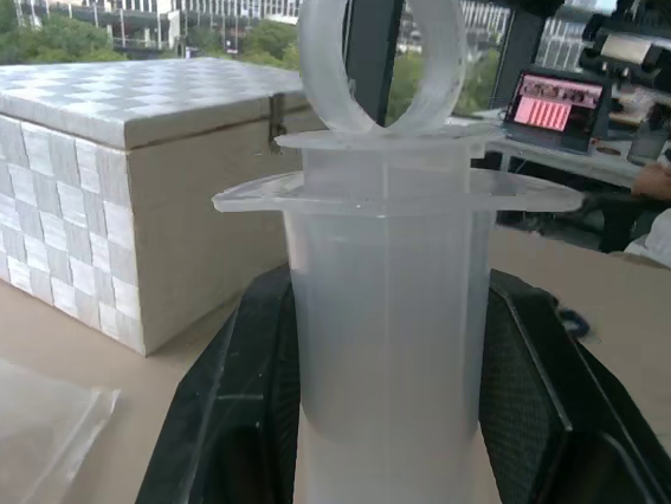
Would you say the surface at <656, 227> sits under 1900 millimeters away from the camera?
Yes
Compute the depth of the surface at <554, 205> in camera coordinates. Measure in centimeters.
Roughly 7.4 centimeters
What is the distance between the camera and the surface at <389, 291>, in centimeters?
Roughly 7.4 centimeters
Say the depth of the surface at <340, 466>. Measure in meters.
Roughly 0.087 meters
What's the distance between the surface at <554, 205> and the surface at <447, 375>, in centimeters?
Roughly 3.3 centimeters
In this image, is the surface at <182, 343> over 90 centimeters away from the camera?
No
